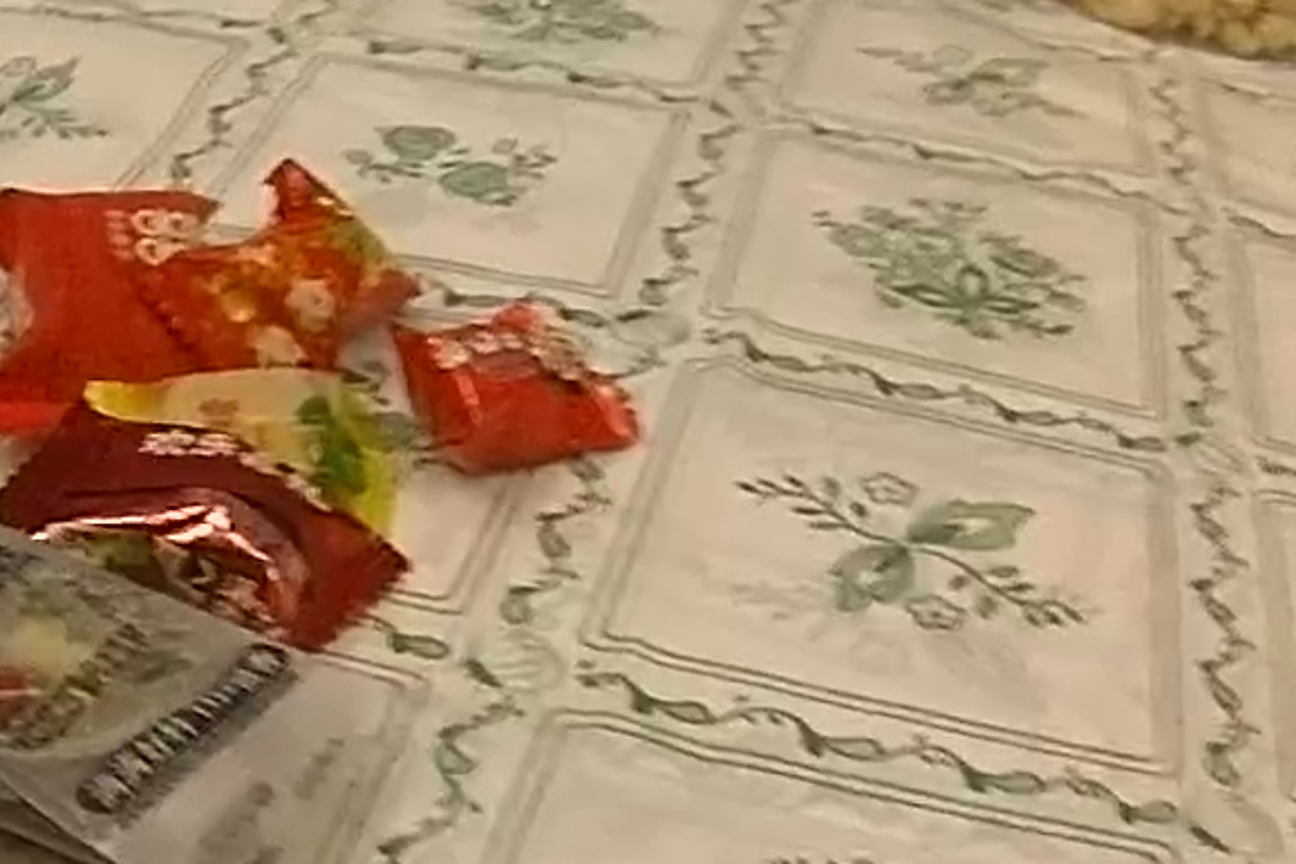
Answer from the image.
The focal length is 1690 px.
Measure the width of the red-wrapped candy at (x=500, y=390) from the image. The width across the red-wrapped candy at (x=500, y=390) works out to 29 millimetres.
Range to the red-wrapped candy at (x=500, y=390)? The range from the camera to the red-wrapped candy at (x=500, y=390) is 247 millimetres.
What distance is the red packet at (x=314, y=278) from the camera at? The depth of the red packet at (x=314, y=278) is 264 millimetres.
